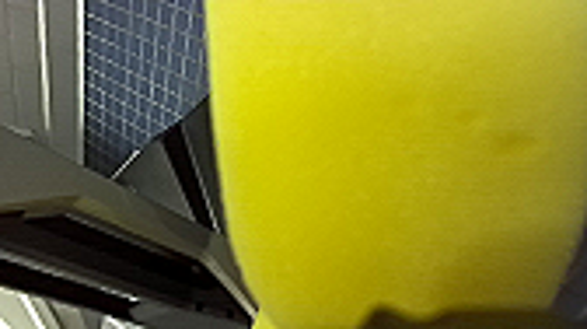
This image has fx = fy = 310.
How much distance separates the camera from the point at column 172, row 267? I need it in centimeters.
29.8 centimetres
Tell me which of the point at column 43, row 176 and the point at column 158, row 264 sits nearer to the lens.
the point at column 43, row 176
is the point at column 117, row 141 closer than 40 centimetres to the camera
no
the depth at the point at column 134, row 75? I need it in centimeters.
88.6 centimetres
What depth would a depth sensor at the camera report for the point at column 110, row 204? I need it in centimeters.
25.0 centimetres
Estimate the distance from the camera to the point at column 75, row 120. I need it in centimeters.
105.6 centimetres
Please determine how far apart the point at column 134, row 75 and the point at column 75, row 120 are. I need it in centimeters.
35.4 centimetres
